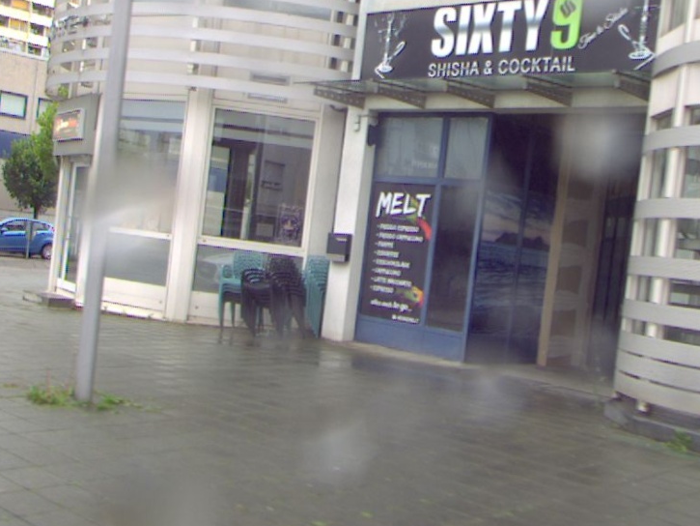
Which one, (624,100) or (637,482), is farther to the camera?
(624,100)

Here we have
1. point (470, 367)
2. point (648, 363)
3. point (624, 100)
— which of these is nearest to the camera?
point (648, 363)

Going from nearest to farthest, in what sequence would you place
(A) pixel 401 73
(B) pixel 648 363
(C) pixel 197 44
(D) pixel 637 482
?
1. (D) pixel 637 482
2. (B) pixel 648 363
3. (A) pixel 401 73
4. (C) pixel 197 44

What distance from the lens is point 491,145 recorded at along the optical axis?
39.0 feet

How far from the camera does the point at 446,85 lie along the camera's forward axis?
12.1 metres

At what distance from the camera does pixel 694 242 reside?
9.65m

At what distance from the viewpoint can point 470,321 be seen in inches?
470

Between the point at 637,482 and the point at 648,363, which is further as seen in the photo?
the point at 648,363

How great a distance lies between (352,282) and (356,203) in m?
1.04

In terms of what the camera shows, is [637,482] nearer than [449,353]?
Yes

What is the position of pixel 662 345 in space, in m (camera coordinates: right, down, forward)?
(2.60, 0.66, 7.87)

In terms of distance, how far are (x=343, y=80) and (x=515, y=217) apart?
3.24 meters

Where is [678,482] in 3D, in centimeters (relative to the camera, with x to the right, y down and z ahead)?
(226, 145, 649)

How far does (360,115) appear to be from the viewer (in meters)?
13.1

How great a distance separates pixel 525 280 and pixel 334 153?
11.2 ft

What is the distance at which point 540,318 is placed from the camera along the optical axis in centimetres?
1311

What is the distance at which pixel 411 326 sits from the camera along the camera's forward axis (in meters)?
12.5

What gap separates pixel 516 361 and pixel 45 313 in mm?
6754

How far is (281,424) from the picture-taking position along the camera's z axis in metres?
6.88

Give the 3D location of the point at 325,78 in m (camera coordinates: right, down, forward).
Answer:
(-0.34, -2.53, 13.64)

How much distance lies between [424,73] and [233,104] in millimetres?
3195

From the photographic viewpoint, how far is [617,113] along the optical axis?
1083 centimetres

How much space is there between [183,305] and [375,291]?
2952mm
